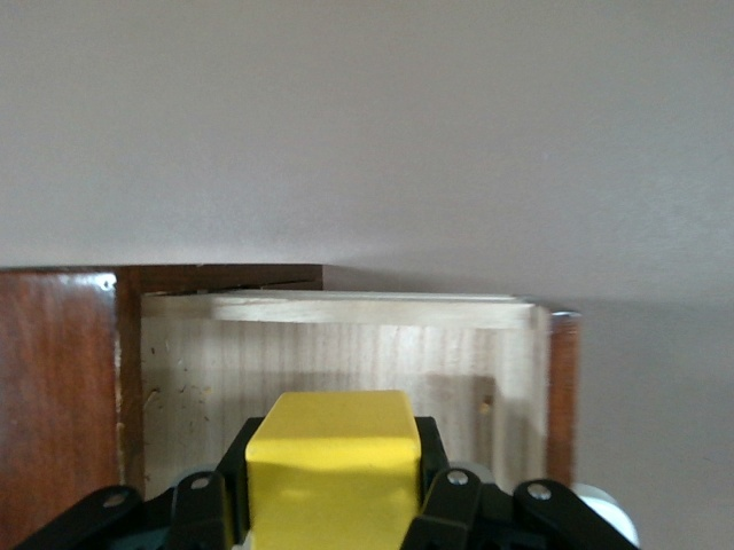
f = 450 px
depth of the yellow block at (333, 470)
0.125 m.
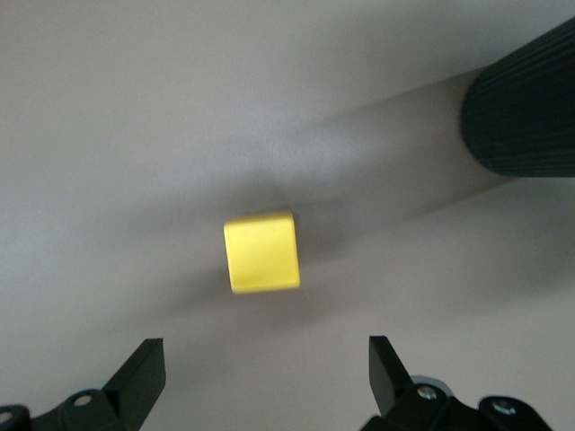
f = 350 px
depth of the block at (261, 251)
0.245 m.
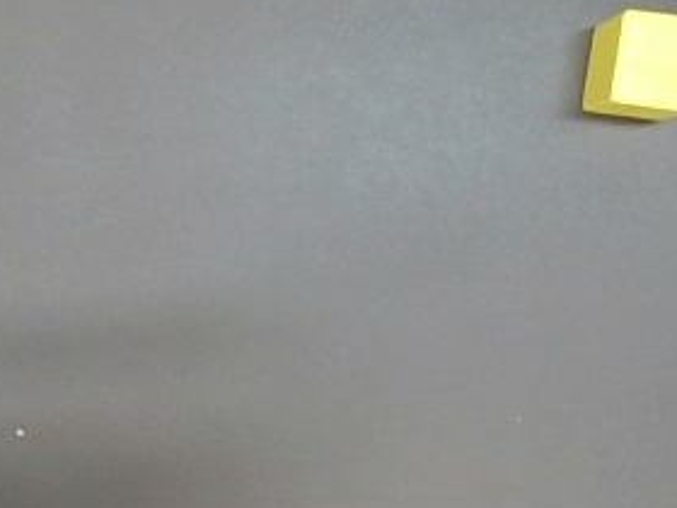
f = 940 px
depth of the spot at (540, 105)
0.582 m.
